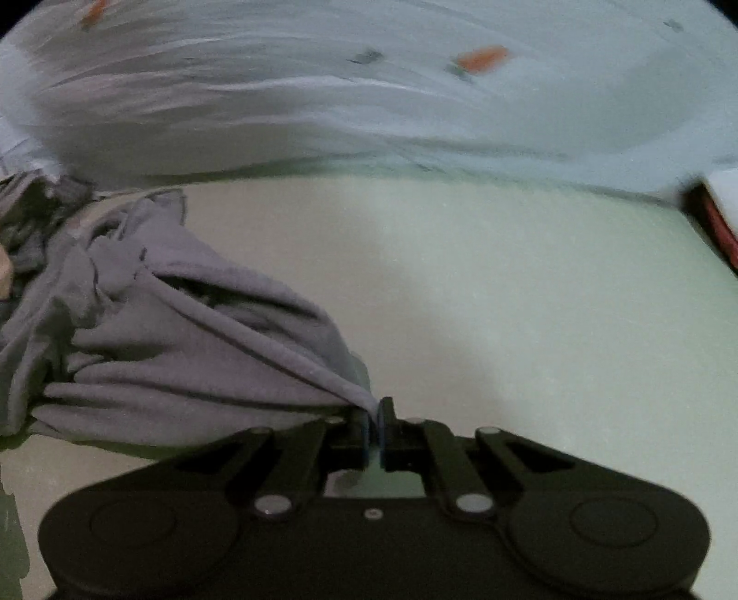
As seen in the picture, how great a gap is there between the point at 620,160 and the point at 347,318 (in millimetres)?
491

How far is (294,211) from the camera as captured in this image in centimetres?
36.8

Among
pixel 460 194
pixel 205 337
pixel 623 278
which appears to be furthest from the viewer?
pixel 460 194

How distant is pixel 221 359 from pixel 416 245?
0.239m

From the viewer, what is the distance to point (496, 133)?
14.56 inches

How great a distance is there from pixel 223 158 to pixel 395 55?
25.6cm

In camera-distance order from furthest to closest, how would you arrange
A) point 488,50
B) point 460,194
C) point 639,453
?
point 460,194, point 488,50, point 639,453

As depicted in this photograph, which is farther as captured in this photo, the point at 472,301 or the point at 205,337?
the point at 472,301

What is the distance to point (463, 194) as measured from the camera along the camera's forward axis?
1.325ft

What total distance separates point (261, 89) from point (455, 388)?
1.186 feet

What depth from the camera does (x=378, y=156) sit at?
0.408 m

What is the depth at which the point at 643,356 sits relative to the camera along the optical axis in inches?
9.81

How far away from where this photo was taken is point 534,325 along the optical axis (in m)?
0.269

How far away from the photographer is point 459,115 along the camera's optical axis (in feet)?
1.133

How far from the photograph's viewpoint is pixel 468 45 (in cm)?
26.5

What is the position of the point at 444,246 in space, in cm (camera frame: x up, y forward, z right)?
(7.1, 33.3, 6.6)

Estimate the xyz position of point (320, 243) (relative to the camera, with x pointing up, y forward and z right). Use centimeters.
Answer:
(7.3, 33.0, -5.6)

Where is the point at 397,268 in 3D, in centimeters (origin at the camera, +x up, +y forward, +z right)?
(4.4, 30.7, 1.8)

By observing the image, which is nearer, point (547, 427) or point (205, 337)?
point (205, 337)

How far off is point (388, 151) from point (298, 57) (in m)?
0.168

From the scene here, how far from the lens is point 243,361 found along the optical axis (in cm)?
13.4

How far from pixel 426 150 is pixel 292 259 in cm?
22.8

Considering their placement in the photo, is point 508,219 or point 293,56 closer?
point 293,56
